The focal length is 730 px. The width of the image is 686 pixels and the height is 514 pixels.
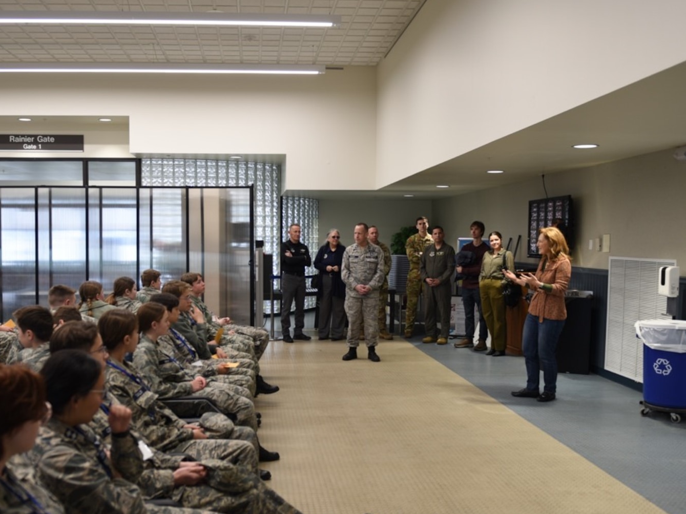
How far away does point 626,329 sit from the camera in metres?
7.47

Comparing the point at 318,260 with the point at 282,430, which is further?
the point at 318,260

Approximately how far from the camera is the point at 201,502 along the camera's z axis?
278 centimetres

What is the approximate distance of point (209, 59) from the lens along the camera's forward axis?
411 inches

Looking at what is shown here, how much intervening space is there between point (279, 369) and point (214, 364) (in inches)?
123

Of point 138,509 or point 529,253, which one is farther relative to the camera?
point 529,253

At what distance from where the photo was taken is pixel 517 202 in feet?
34.4

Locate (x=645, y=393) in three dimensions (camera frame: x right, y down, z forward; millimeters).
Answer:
(2495, 1135, 6179)

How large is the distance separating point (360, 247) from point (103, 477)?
23.3ft

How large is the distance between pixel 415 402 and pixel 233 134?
5761mm

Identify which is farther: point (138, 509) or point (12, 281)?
point (12, 281)

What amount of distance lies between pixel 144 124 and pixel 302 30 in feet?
10.5

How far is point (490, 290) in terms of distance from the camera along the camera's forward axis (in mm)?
9402

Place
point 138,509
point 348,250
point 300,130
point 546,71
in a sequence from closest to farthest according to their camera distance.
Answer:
1. point 138,509
2. point 546,71
3. point 348,250
4. point 300,130

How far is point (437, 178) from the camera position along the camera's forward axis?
9.73m

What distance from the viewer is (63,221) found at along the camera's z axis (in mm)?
9485

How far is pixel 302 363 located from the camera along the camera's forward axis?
8844 millimetres

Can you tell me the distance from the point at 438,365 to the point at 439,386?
4.09 ft

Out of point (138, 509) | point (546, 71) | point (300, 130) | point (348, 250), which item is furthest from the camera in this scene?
point (300, 130)

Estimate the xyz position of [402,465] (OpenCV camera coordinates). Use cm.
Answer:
(40, 141, 490)

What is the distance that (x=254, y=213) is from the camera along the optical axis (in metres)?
10.2

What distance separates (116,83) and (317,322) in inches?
188

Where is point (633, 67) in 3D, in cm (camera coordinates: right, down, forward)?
(146, -96, 386)
